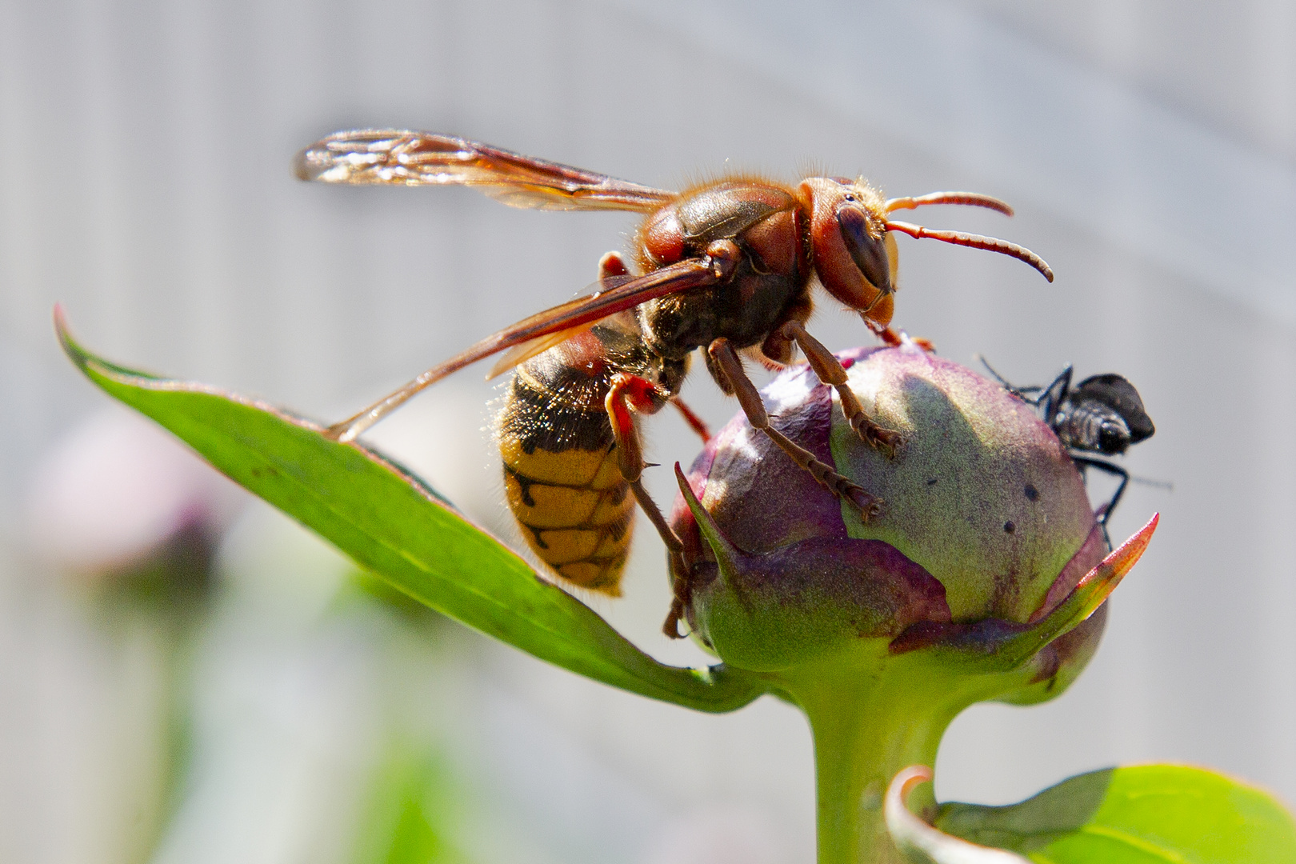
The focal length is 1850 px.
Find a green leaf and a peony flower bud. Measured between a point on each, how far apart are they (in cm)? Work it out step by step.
Green leaf: pixel (403, 534), depth ≈ 10.0 cm
Peony flower bud: pixel (910, 556), depth ≈ 9.6 cm
Gap in the image plane ≈ 2.7 cm
Depth gap = 10.0 - 9.6 = 0.4 cm
Distance = √(gap in the image plane² + depth gap²) = √(2.7² + 0.4²) = 2.7 cm
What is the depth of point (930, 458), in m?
0.098
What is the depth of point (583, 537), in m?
0.117
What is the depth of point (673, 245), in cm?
12.0
